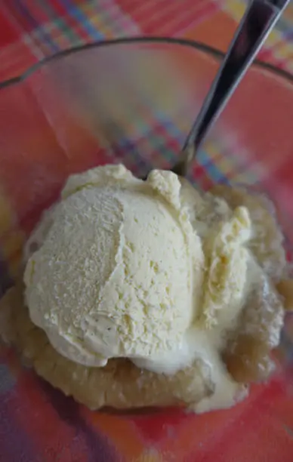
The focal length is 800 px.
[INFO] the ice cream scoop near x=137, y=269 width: 6.5 centimetres
